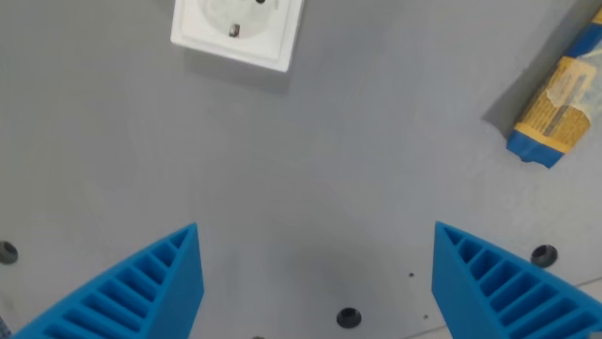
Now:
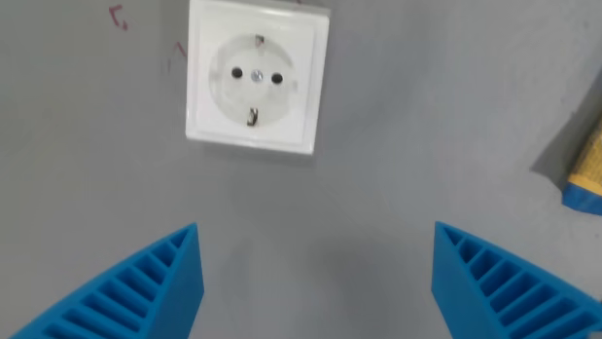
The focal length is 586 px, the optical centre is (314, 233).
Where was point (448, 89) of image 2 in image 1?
[416, 33]
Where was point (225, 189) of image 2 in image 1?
[200, 107]
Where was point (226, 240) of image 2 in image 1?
[197, 157]
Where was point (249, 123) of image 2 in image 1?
[231, 34]
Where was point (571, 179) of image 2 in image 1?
[516, 127]
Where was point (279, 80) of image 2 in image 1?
[262, 0]
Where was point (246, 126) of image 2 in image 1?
[228, 36]
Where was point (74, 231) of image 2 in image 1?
[51, 133]
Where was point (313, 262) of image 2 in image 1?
[277, 187]
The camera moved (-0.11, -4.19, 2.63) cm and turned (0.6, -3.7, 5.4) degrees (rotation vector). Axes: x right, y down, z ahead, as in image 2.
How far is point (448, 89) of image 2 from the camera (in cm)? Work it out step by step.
In image 1: (416, 33)
Lens distortion: small
Corrected for the turn = (416, 33) rotated by (-0.6, 3.7, -5.4) degrees = (436, 27)
Disparity in y = 27 − 89 = -62 px
Pixels from centre = 27 − 233 = -206 px
Depth = (focal length × move down − pixels from centre × move ahead) ÷ disparity = (586 × (-4.19) − (-206) × 2.63) ÷ (-62) = (-2455.34 − (-541.78)) ÷ (-62) = -1913.56 ÷ (-62) = 30.9 cm
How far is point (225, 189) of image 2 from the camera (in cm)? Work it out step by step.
In image 1: (200, 107)
Lens distortion: small
Corrected for the turn = (200, 107) rotated by (-0.6, 3.7, -5.4) degrees = (228, 124)
Disparity in y = 124 − 189 = -65 px
Pixels from centre = 124 − 233 = -109 px
Depth = (focal length × move down − pixels from centre × move ahead) ÷ disparity = (586 × (-4.19) − (-109) × 2.63) ÷ (-65) = (-2455.34 − (-286.67)) ÷ (-65) = -2168.67 ÷ (-65) = 33.4 cm
